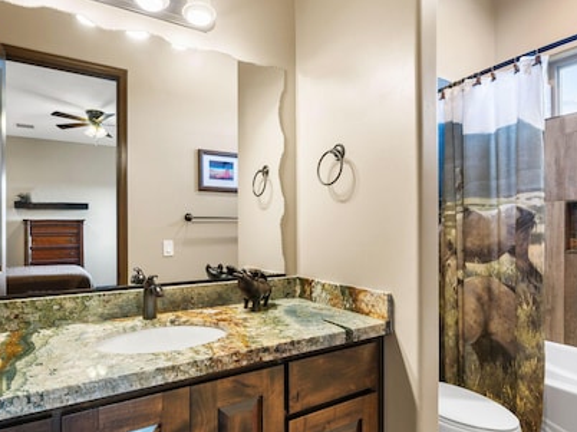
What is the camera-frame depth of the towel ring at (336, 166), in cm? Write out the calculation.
Edge pixels: (339, 143), (326, 187)
True size parallel to the image plane ≈ 19.5 cm
Size in pixels = √((339 − 326)² + (187 − 143)²) = 46 px
Focal length ≈ 370 px
Depth = focal length × true size ÷ size in pixels = 370 × 19.5 ÷ 46 = 156.8 cm
